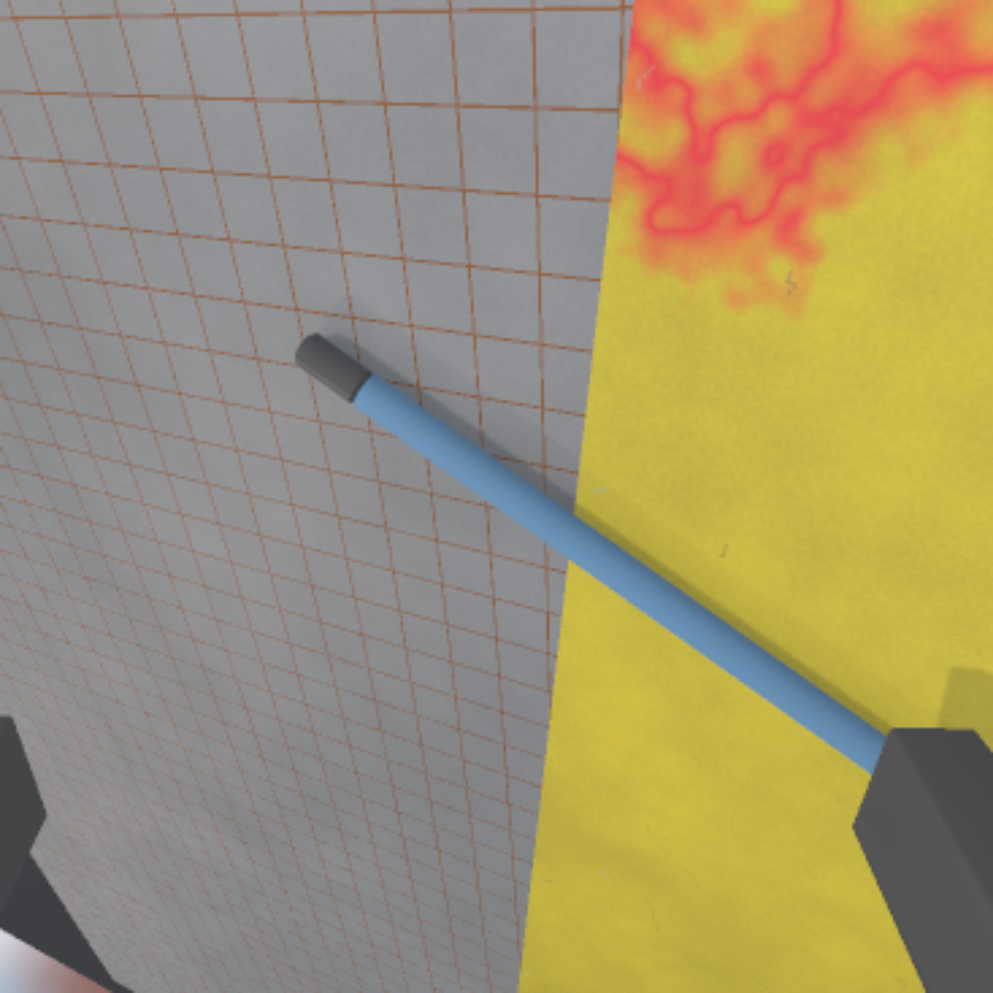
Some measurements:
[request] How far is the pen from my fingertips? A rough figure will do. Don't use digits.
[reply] Seven centimetres.
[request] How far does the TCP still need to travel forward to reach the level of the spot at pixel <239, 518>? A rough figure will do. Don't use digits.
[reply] Eleven centimetres.
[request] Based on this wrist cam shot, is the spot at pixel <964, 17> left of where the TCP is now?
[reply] Nope.
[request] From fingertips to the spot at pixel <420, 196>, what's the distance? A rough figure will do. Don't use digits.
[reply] Nine centimetres.
